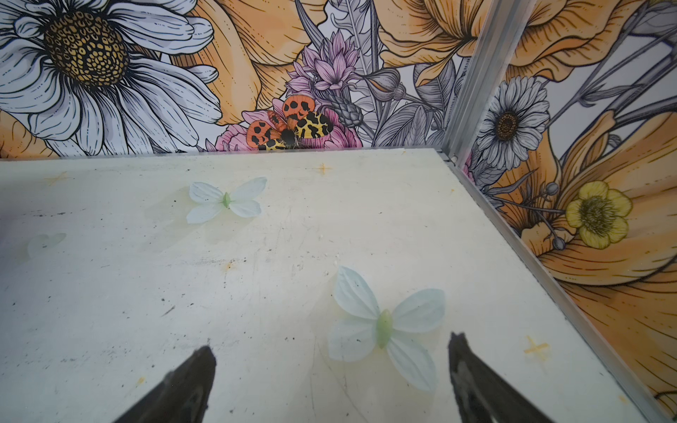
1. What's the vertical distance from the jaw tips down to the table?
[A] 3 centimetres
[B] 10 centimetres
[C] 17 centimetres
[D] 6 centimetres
[B]
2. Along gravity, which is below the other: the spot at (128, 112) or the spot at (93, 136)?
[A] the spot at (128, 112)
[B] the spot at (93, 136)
[B]
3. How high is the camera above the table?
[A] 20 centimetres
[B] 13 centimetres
[A]
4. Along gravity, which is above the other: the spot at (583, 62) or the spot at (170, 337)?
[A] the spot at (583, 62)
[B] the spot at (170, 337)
[A]
